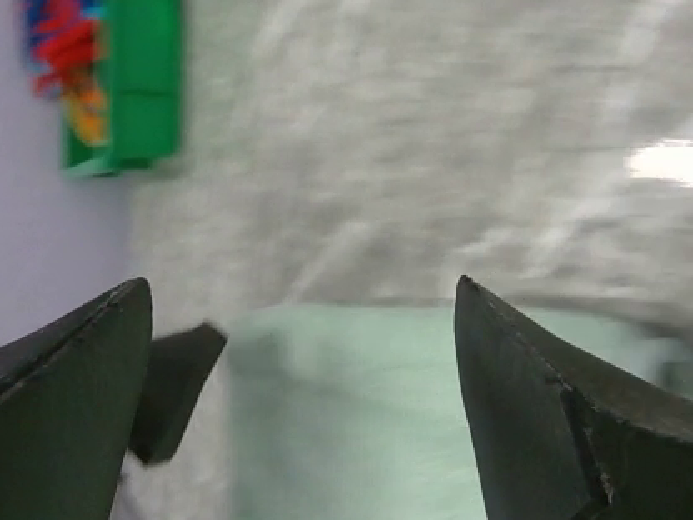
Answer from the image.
From the lens, pixel (0, 92) is about 66 cm away.
The distance between the camera and pixel (87, 47) comes out to 59 cm.
Along the depth axis, pixel (35, 235) lies beyond pixel (270, 282) by 32 cm.
